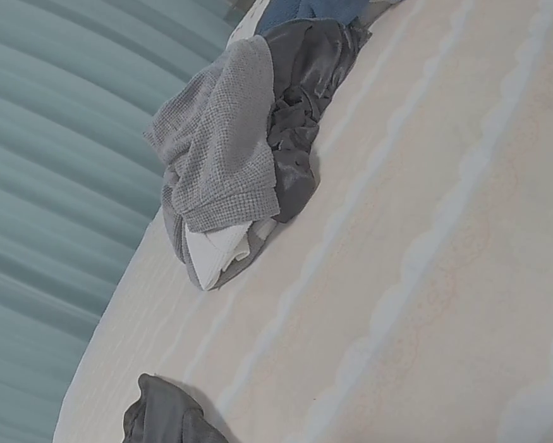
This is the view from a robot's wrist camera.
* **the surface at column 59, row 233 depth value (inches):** 54
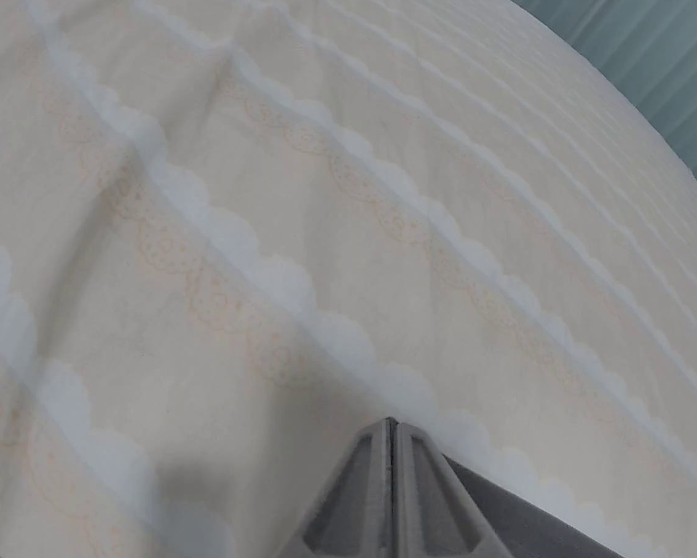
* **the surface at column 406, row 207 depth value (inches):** 6
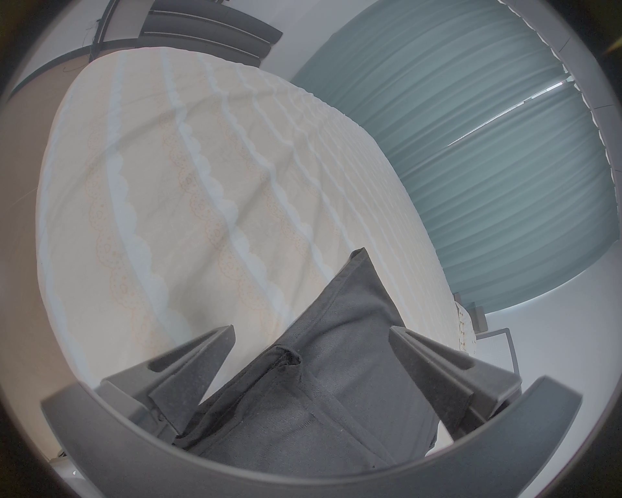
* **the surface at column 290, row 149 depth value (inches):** 10
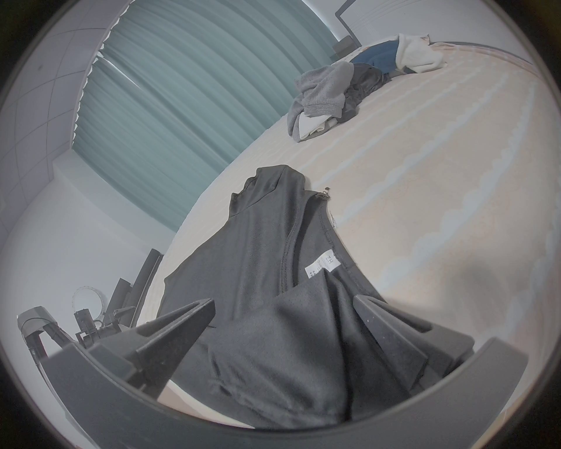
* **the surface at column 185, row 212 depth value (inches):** 81
